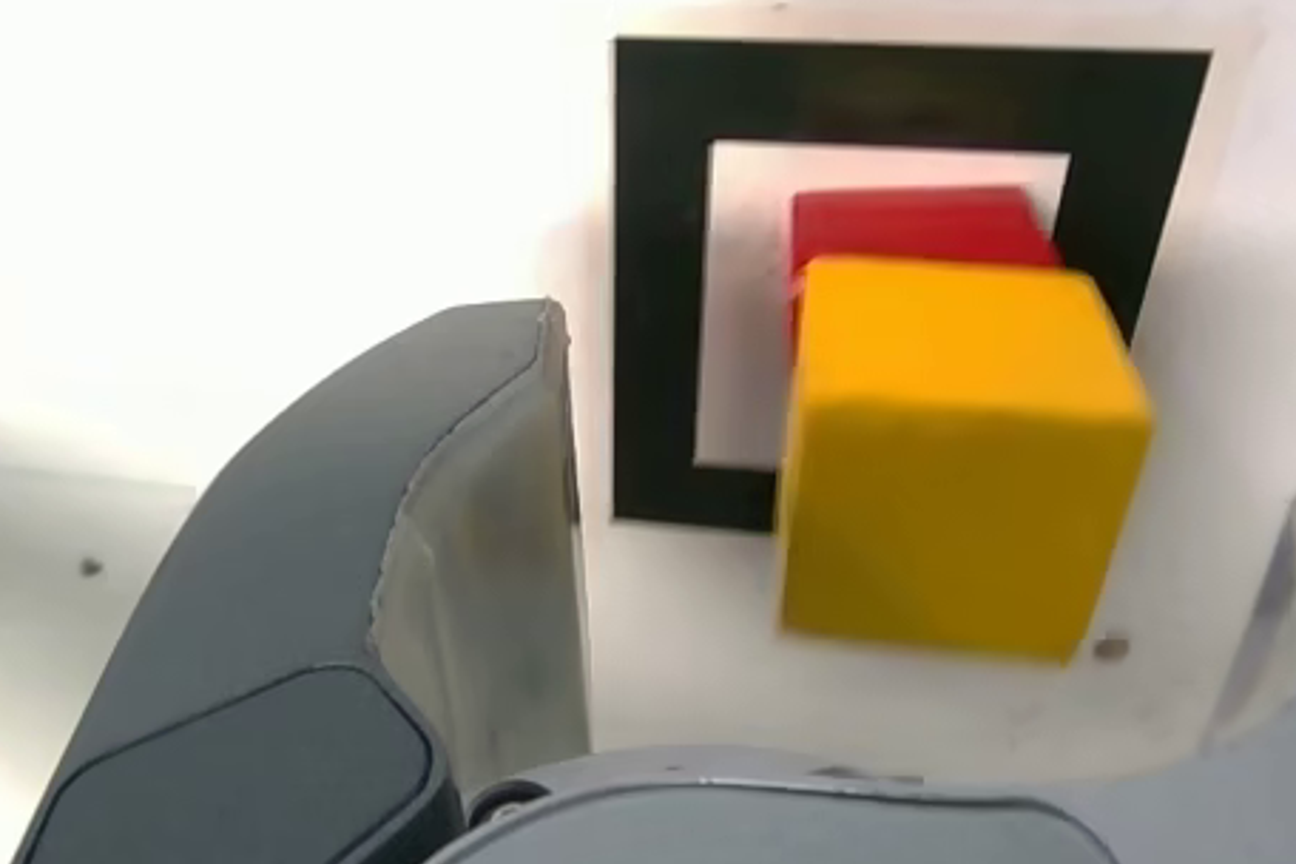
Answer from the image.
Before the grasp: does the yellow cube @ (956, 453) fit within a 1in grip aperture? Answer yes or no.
No
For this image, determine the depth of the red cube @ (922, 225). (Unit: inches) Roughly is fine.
The picture puts the red cube @ (922, 225) at a depth of 7in.
